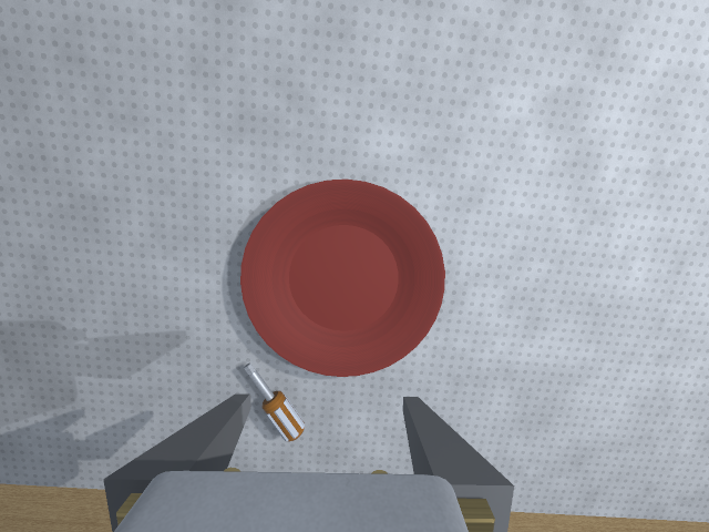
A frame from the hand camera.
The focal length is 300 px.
The distance from the camera to the screwdriver near (278, 408) comes out to 32.7 centimetres.
The distance from the camera to the plate near (342, 277) comes out to 31.9 centimetres.
In camera coordinates, the surface at (552, 456) has a depth of 37.9 centimetres.
The picture puts the surface at (307, 380) at a depth of 34.9 centimetres.
The actual distance between the surface at (620, 70) and the screwdriver near (278, 408) is close to 48.1 centimetres.
From the viewpoint of this photo, the surface at (187, 305) is 32.6 centimetres away.
The camera sees the surface at (195, 280) at a depth of 32.0 centimetres.
